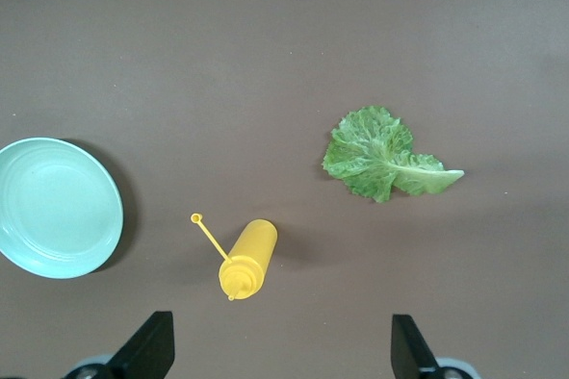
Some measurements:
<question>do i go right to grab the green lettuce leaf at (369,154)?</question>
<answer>Yes</answer>
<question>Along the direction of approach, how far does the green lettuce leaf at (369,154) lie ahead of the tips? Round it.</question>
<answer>The green lettuce leaf at (369,154) is 33 centimeters ahead.</answer>
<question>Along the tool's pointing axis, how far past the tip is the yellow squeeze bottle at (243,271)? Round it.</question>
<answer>Estimated 21 centimeters.</answer>
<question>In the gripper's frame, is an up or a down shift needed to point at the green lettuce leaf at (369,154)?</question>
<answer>For pointing at the green lettuce leaf at (369,154), the required vertical shift in the gripper's own frame is up.</answer>
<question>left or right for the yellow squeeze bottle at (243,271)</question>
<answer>The answer is left.</answer>
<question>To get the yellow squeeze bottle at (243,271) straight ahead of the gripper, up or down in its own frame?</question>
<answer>For pointing at the yellow squeeze bottle at (243,271), the required vertical shift in the tool frame is down.</answer>
